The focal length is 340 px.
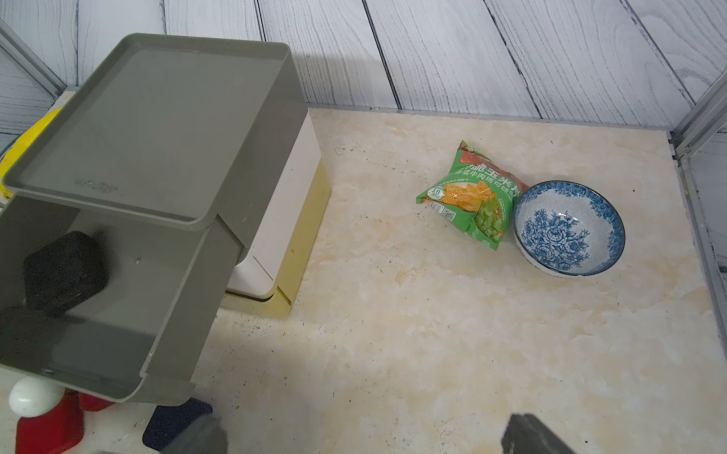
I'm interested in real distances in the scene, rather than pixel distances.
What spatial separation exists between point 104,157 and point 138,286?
10.9 centimetres

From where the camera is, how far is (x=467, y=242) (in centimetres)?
44.1

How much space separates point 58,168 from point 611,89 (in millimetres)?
659

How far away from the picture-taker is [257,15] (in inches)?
20.57

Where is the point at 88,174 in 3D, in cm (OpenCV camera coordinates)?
(-23.3, -4.2, 28.8)

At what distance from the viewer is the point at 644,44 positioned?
42.2cm

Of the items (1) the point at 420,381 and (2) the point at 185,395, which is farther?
(1) the point at 420,381

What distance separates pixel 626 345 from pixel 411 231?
0.267 metres

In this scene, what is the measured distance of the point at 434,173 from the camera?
497mm

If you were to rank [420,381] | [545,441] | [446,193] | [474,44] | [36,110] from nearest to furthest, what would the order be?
[545,441], [420,381], [446,193], [474,44], [36,110]

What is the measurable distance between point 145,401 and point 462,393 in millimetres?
294

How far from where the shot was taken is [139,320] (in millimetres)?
285

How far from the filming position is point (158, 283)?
0.974 feet

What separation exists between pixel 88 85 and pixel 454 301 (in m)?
0.444

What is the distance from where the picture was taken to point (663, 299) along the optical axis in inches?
15.06

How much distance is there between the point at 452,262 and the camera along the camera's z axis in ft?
1.414

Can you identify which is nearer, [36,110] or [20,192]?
[20,192]

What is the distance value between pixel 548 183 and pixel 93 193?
0.466 m

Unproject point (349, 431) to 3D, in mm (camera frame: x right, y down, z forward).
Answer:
(-15, 204, 359)

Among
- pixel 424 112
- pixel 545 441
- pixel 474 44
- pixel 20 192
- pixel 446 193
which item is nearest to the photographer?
pixel 545 441

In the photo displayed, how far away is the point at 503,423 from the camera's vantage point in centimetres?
34.6

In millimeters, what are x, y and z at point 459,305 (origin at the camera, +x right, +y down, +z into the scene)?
(116, 89, 405)
